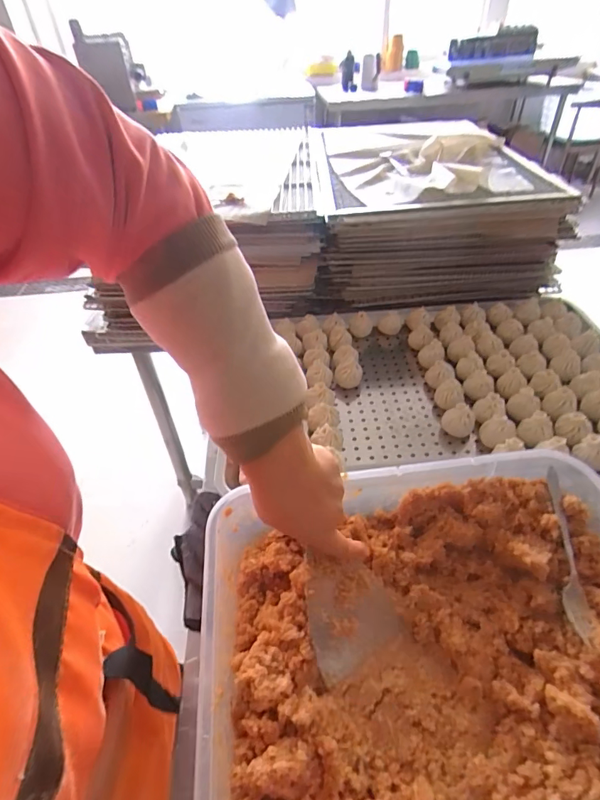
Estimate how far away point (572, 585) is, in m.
0.381
